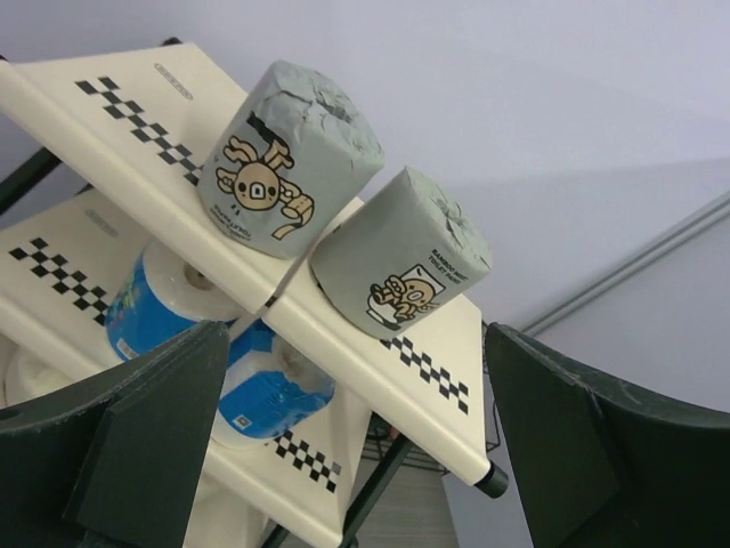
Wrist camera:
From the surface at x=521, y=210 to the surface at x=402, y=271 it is 50.5 centimeters.
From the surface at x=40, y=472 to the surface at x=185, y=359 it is 5.1 centimeters.
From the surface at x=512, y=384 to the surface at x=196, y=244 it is 25.1 centimeters.
